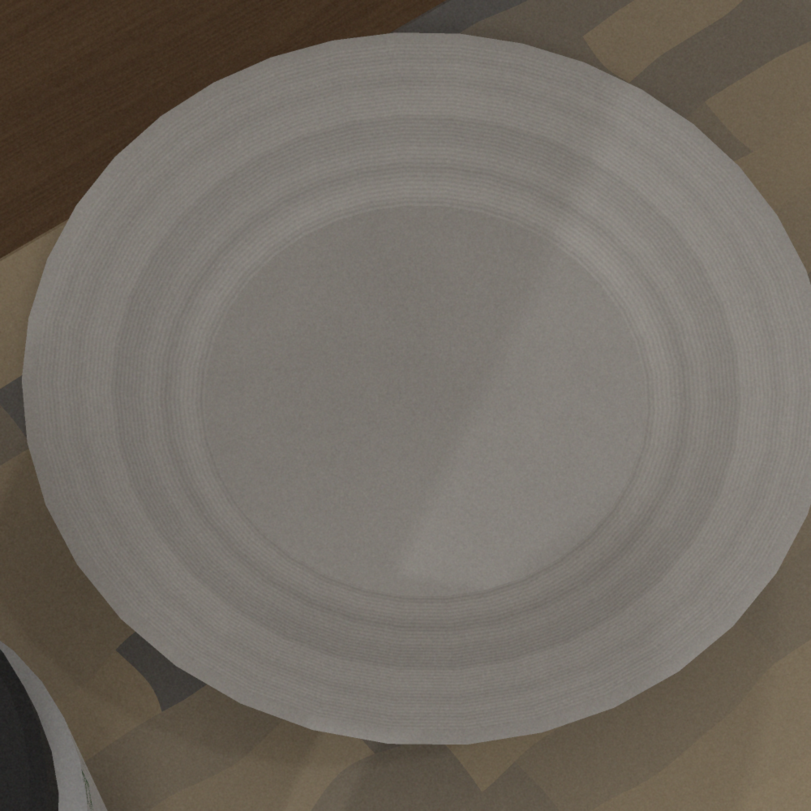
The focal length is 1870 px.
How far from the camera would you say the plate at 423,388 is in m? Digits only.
0.442
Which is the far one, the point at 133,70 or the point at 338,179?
point at 133,70
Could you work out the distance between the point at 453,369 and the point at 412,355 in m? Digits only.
0.010
